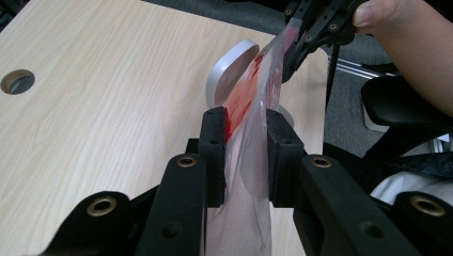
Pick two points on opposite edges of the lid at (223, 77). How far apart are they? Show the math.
Real span ≈ 7.4 cm
Edges: (206, 102), (249, 40)
Span in pixels = sqrt((249 - 206)^2 + (102 - 40)^2) = 75 px
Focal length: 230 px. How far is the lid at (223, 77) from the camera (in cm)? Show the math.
Depth = focal length * real span / span in pixels = 230 * 7.4 / 75 = 22.7 cm
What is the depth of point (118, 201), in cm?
6.2
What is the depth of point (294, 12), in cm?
24.1
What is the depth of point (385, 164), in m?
0.449
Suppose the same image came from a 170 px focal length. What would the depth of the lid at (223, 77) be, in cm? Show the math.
Depth = focal length * real span / span in pixels = 170 * 7.4 / 75 = 16.8 cm
